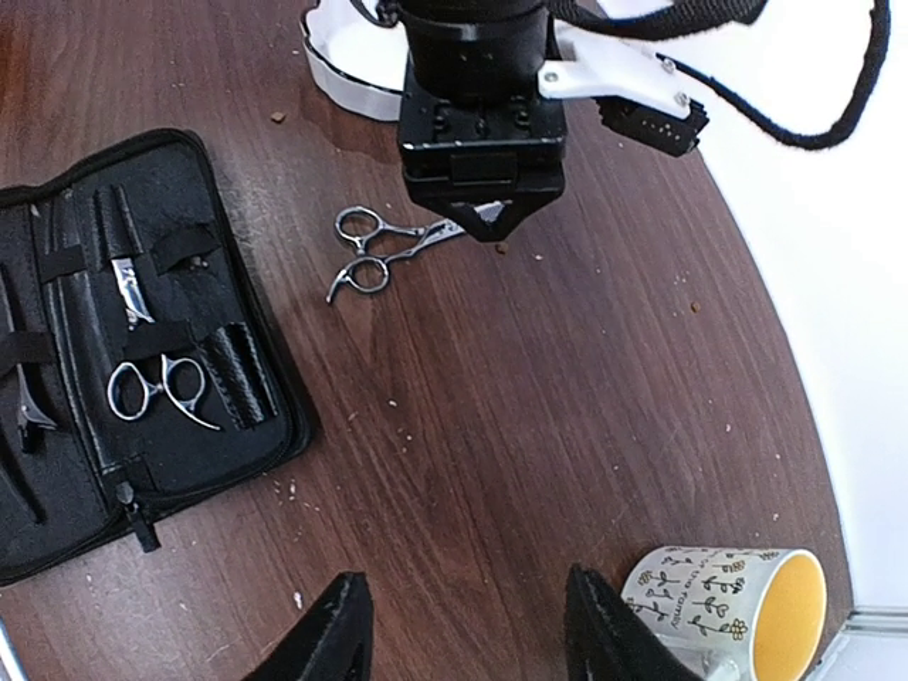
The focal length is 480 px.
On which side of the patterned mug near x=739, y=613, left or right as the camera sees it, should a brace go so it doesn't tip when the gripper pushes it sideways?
right
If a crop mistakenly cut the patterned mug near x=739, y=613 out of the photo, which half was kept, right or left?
left
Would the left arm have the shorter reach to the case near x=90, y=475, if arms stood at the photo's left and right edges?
yes
